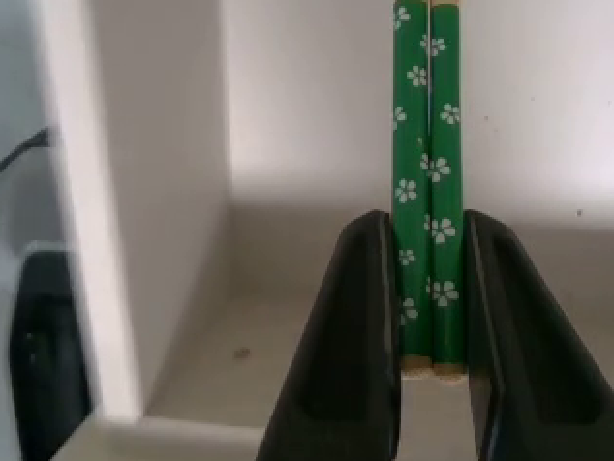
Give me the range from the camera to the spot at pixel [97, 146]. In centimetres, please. 24 cm
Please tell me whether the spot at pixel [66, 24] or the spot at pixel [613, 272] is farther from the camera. the spot at pixel [613, 272]
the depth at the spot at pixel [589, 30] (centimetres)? 31 cm
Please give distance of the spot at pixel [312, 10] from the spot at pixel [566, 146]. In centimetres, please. 15 cm
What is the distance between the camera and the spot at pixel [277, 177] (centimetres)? 36 cm
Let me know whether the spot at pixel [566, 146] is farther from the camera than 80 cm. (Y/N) N
